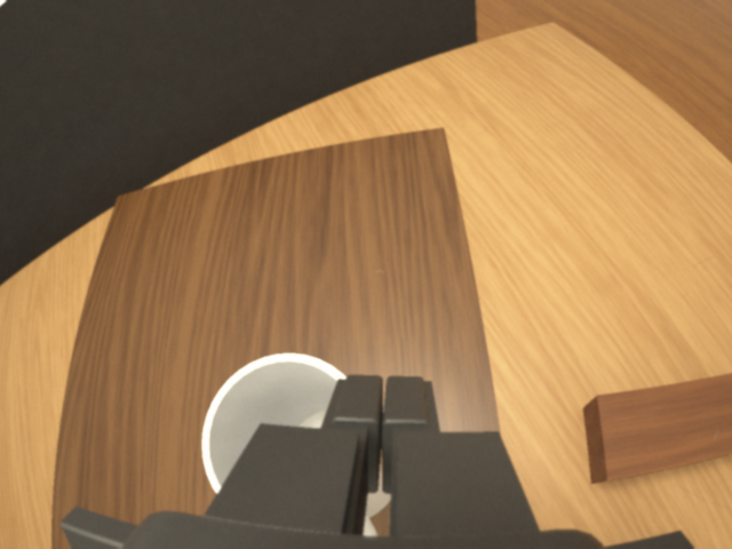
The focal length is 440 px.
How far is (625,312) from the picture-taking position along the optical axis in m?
0.233

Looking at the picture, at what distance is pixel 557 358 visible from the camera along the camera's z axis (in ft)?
0.756

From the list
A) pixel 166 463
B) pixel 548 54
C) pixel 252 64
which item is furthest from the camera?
pixel 252 64

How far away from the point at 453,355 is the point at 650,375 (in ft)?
0.392

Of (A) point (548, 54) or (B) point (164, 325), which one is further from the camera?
(A) point (548, 54)

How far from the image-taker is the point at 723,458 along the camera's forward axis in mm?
174

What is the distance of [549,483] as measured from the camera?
197 mm

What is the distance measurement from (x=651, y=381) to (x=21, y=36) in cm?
67.1

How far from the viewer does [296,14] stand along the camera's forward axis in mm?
482

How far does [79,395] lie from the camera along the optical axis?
11.18 inches

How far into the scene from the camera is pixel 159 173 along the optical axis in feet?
1.913

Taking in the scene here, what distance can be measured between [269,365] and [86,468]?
21.1cm

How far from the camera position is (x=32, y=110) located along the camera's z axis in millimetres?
415

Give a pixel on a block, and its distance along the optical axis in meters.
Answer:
(685, 422), 0.168 meters

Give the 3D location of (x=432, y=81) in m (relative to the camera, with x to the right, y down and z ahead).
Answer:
(0.060, -0.180, 0.377)

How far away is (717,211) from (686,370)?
0.450 ft

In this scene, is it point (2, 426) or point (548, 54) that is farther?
point (548, 54)

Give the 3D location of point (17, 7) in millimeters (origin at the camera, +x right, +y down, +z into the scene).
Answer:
(-397, -293, 313)
